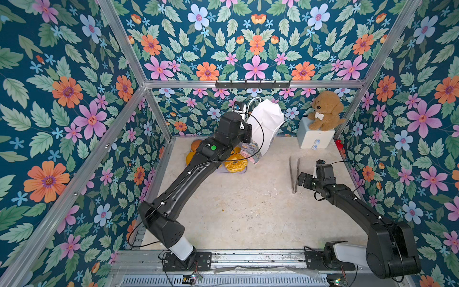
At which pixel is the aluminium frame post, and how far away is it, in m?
(352, 119), 1.092 m
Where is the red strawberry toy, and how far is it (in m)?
(338, 144), 1.199 m
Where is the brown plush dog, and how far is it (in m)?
(328, 111), 0.931 m
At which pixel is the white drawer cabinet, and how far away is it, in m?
(308, 138), 1.085 m
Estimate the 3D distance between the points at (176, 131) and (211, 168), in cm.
87.2
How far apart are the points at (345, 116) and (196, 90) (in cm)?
93.3
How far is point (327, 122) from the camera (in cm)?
99.3
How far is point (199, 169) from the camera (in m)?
0.472
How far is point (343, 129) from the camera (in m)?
1.186
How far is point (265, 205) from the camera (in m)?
0.915
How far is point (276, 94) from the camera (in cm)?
102.3
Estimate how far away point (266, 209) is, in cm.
89.9
